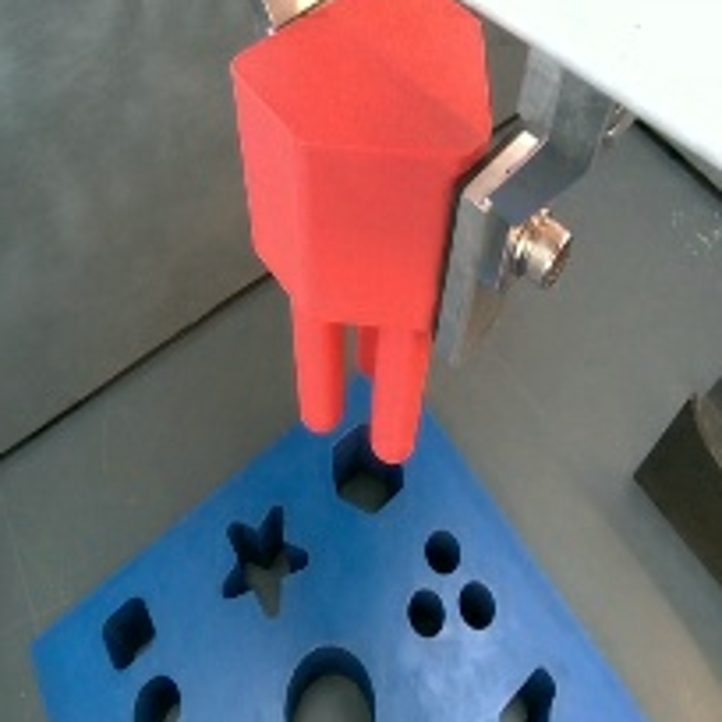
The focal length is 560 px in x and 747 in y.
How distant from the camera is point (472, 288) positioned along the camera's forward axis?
0.416 ft

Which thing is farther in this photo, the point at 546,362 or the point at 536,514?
the point at 546,362

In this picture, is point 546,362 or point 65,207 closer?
point 65,207

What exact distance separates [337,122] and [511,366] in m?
0.314

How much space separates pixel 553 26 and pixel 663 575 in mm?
340

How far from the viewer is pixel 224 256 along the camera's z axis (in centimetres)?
41.6

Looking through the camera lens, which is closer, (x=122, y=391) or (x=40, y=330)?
(x=40, y=330)

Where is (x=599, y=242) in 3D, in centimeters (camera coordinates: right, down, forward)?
(19.9, -7.4, 46.6)

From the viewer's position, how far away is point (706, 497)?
327mm

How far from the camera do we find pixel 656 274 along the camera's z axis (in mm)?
452

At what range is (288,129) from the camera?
118 millimetres

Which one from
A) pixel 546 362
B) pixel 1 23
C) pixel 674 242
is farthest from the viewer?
pixel 674 242

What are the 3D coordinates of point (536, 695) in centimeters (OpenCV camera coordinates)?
(9.3, 13.3, 29.4)

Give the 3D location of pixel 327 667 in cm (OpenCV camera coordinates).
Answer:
(-1.9, 12.6, 30.3)

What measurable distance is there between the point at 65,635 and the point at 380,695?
15.9cm

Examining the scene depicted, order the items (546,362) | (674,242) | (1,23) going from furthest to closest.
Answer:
(674,242) → (546,362) → (1,23)

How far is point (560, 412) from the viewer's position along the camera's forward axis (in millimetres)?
395

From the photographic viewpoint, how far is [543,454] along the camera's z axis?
37.9cm

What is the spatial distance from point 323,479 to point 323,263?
0.617 feet

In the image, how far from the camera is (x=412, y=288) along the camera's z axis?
0.464 feet

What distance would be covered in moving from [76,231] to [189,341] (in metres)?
0.095

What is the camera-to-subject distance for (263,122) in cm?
12.4

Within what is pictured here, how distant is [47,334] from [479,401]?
11.78 inches
